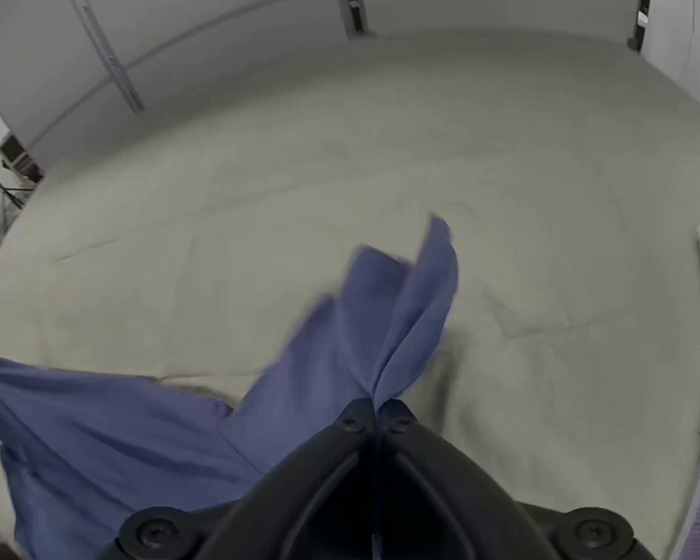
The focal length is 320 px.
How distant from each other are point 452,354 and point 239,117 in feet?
1.727

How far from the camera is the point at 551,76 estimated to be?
39.1 centimetres

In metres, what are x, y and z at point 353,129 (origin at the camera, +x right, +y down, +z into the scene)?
(0.002, -0.197, 0.385)

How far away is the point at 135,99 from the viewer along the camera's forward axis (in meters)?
1.045

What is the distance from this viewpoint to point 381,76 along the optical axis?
0.471 metres

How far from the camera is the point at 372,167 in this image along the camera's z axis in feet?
1.095

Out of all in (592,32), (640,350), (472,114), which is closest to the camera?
(640,350)

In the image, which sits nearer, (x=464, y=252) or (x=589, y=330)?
(x=589, y=330)

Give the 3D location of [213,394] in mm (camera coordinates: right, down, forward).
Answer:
(-115, 95, 239)

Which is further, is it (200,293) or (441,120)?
(441,120)

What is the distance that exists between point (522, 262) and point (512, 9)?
1.161 m

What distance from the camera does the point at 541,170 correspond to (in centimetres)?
28.1

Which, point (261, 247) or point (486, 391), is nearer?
point (486, 391)

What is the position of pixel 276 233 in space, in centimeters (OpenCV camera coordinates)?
(-7.4, -4.6, 31.2)

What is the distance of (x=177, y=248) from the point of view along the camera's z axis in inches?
13.49

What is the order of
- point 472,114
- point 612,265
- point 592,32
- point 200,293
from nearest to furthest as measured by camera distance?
point 612,265 → point 200,293 → point 472,114 → point 592,32

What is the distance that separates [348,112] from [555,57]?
0.458 meters

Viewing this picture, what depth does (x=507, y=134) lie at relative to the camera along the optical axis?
1.054 ft

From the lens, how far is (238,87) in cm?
61.8

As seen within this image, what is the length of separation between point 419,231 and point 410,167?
0.090 m

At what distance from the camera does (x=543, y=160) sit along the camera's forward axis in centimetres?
28.8

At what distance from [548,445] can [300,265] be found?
246mm

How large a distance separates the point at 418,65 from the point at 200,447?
62.2cm
